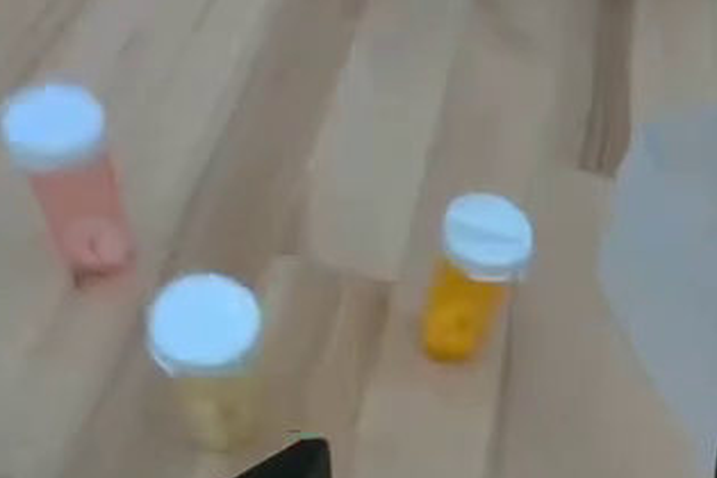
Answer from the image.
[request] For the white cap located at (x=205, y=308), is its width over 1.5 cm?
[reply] yes
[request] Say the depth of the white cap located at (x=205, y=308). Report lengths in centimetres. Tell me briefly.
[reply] Depth: 18.1 cm.
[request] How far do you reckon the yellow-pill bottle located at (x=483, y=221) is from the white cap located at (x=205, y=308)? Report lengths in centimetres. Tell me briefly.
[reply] 8.0 cm or so.
